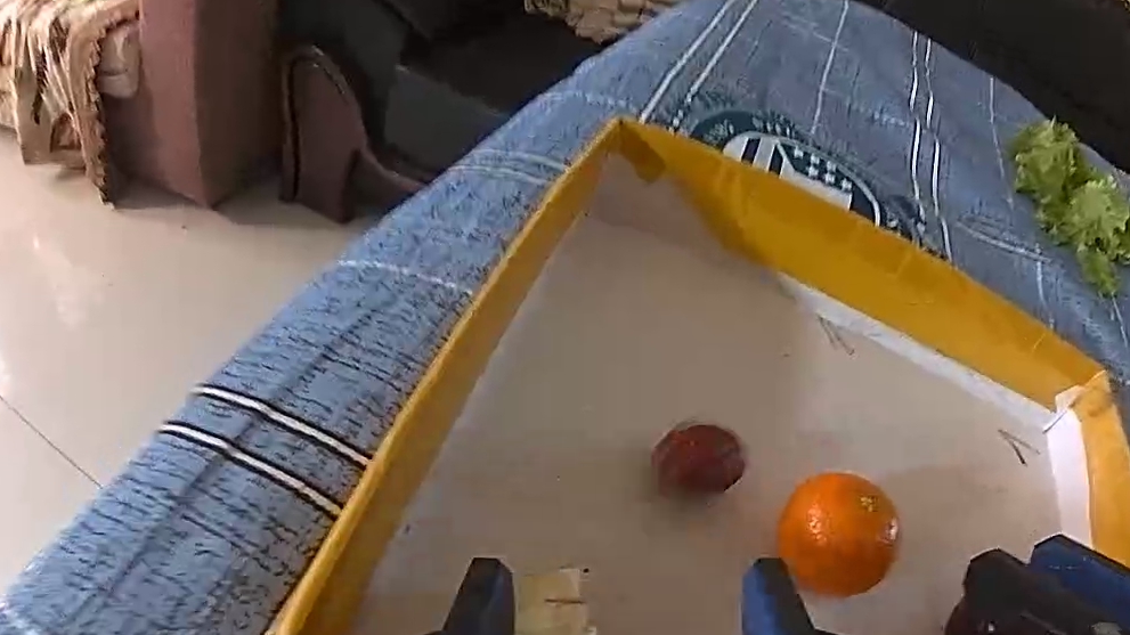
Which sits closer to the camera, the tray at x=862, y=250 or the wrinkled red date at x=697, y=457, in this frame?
It's the wrinkled red date.

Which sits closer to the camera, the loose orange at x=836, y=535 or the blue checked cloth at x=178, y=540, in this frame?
It's the blue checked cloth.

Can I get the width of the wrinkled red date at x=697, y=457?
Looks like 2.7 centimetres.

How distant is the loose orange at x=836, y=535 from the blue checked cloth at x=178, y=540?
Close to 16.7 centimetres.

